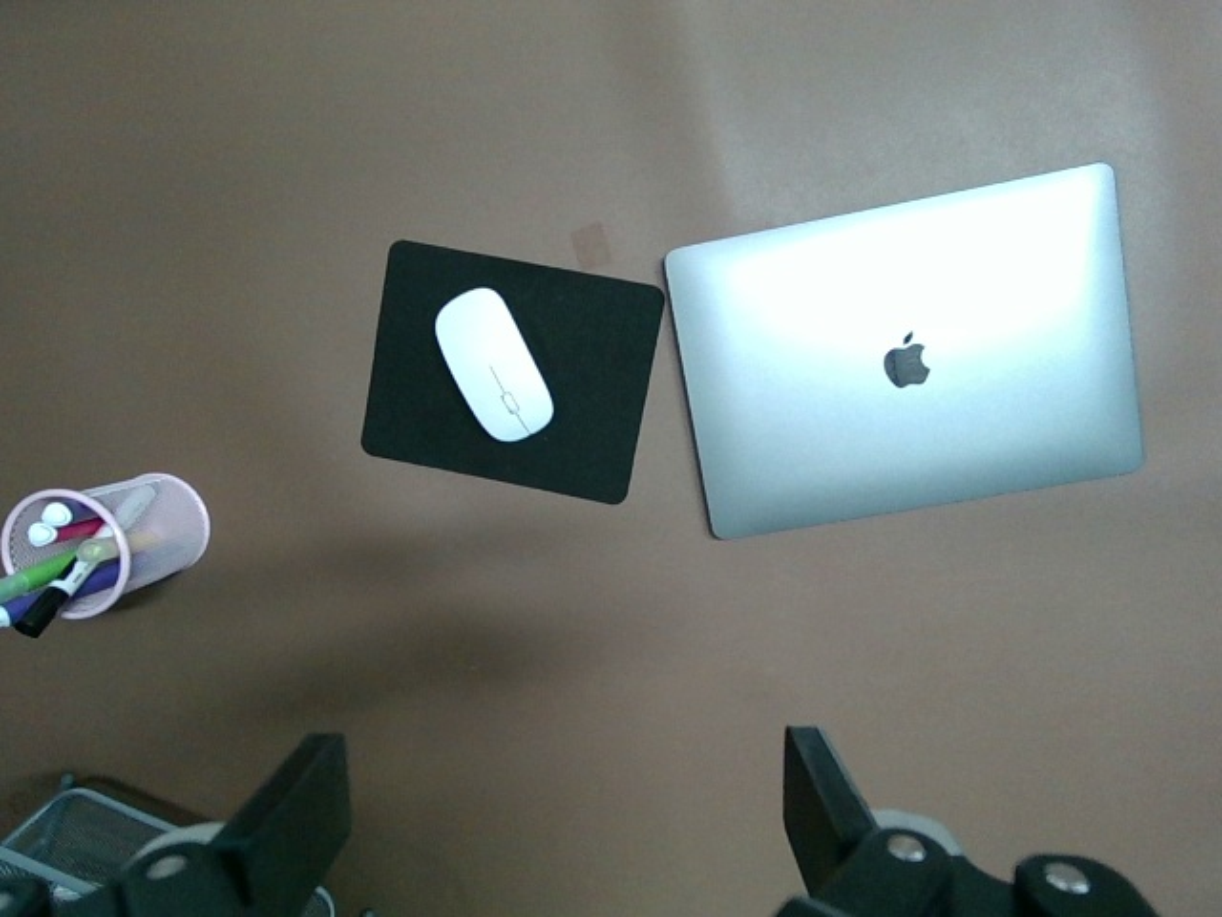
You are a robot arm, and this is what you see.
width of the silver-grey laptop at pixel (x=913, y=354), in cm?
Roughly 21 centimeters
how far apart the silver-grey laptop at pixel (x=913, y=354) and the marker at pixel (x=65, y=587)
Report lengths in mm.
Roughly 595 millimeters
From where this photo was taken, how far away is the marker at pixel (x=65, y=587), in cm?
Roughly 49 centimeters
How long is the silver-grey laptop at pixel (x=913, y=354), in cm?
Roughly 30 centimeters
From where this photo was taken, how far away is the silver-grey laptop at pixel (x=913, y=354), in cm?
Roughly 51 centimeters
